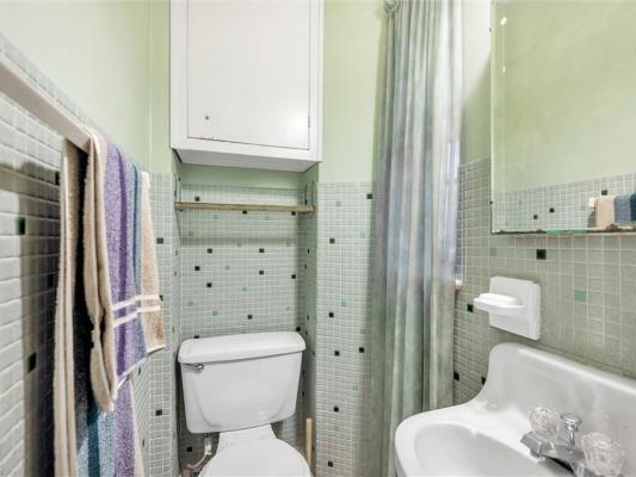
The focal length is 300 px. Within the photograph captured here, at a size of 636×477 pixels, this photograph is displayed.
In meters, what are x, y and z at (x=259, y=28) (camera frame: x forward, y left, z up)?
(1.22, 0.24, 0.87)

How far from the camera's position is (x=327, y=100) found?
1310 millimetres

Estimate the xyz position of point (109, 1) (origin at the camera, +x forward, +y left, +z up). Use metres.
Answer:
(0.78, 0.54, 0.62)

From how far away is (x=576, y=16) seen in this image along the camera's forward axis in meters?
0.66

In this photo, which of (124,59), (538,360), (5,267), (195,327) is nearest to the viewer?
(5,267)

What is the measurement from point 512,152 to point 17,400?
1.13 metres

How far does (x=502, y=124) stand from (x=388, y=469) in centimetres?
121

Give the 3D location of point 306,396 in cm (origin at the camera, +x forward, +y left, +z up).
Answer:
(152, 6, -81)

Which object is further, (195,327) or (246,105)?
(195,327)

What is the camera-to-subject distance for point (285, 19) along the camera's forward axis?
4.10 ft

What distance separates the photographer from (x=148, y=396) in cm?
114

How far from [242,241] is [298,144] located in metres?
0.56

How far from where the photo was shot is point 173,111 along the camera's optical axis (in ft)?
3.81

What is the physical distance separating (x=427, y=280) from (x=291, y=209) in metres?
0.63

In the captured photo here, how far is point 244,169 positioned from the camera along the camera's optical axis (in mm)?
1501

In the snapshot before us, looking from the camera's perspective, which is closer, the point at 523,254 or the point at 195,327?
the point at 523,254

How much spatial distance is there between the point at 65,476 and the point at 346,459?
3.92ft

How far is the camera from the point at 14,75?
0.92ft

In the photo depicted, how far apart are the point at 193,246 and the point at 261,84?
80cm

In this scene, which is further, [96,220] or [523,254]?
[523,254]

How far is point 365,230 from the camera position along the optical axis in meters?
1.29

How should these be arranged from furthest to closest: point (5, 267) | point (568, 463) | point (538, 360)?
point (538, 360)
point (568, 463)
point (5, 267)

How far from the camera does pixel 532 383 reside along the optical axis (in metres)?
0.70
